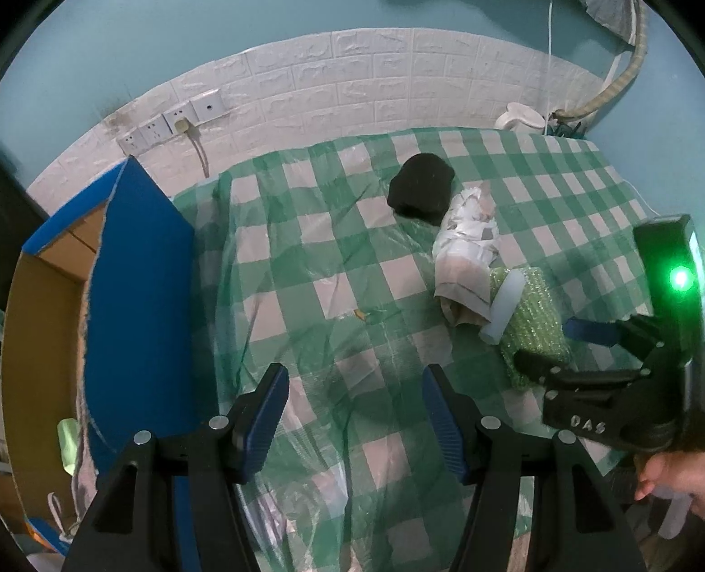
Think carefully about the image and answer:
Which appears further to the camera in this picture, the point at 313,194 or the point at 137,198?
the point at 313,194

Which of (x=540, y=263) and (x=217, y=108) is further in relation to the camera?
(x=217, y=108)

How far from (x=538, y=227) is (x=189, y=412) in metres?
0.376

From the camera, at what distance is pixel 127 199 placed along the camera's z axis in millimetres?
137

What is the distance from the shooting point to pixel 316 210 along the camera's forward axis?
24.7cm

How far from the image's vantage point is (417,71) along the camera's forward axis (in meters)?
0.558

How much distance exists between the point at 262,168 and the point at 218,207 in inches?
2.37

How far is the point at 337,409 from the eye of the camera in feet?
0.581

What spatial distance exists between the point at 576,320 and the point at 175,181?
981 mm

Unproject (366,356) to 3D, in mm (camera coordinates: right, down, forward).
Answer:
(10, 51, 197)

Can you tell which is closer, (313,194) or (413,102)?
(313,194)

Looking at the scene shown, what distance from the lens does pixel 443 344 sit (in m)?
0.205

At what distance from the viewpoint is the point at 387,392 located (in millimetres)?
187

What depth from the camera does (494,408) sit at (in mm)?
178

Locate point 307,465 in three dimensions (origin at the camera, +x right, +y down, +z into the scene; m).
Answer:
(-0.030, 0.119, 0.154)

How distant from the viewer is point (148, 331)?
0.144 metres

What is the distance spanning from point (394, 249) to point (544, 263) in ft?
0.531

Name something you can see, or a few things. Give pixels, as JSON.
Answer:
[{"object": "hose", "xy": [621, 82]}]
